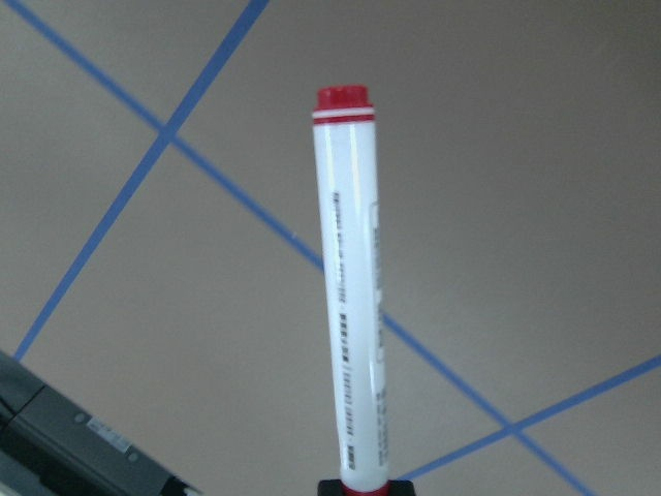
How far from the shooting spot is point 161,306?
45.4 cm

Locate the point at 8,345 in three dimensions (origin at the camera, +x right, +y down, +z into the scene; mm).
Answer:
(-361, 107, 535)

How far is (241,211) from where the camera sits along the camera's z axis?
15.12 inches

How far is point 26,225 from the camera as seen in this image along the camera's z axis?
0.441 meters

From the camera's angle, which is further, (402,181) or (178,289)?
(178,289)

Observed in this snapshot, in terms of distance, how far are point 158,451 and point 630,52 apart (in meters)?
0.601

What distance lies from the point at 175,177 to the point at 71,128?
0.297 ft

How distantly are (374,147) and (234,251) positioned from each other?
0.314 meters

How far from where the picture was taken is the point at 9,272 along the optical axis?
1.564 feet

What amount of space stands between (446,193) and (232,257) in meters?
0.185

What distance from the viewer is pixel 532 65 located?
0.289 meters

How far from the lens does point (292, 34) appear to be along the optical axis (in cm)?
31.0

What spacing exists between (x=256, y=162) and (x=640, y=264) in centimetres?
28.4

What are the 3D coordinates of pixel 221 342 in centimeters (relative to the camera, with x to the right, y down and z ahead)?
(-10.5, 8.9, 46.1)

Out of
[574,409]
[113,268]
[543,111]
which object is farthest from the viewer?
[113,268]

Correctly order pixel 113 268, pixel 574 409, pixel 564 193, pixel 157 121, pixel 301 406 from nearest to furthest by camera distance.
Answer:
1. pixel 564 193
2. pixel 157 121
3. pixel 574 409
4. pixel 113 268
5. pixel 301 406

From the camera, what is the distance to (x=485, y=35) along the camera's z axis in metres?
0.287

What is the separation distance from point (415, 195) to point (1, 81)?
0.333 m

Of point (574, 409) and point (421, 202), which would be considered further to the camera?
point (574, 409)

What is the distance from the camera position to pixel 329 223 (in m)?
0.109

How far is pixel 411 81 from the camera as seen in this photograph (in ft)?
1.012

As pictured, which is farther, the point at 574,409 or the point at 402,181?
the point at 574,409

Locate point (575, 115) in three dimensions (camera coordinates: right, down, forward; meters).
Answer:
(0.152, -0.084, 0.297)
